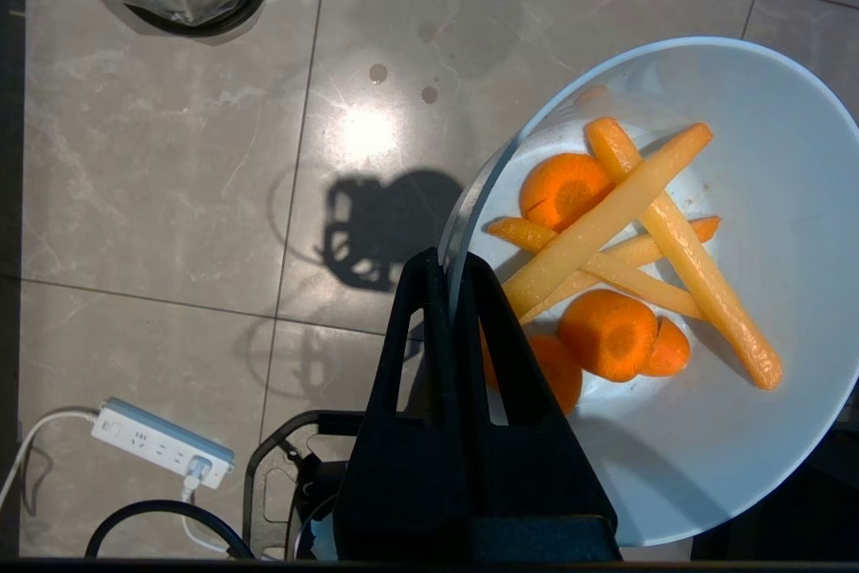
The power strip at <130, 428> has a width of 6.4 centimeters.
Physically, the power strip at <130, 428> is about 21.3 centimeters in length.
